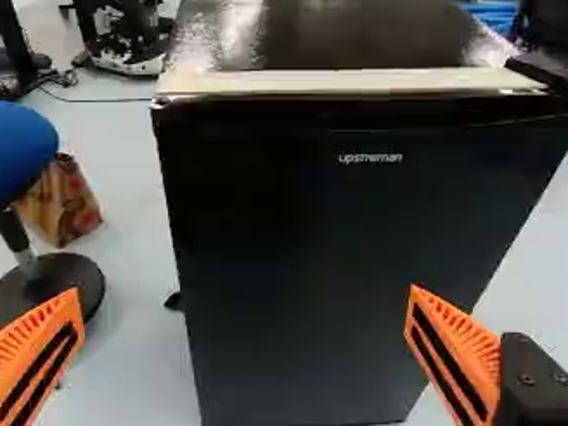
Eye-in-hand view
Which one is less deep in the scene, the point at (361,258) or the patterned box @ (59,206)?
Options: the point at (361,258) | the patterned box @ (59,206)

the point at (361,258)

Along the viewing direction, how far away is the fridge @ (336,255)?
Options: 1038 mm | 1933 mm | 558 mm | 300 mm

558 mm

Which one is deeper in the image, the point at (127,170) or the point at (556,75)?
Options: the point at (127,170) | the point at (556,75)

the point at (127,170)

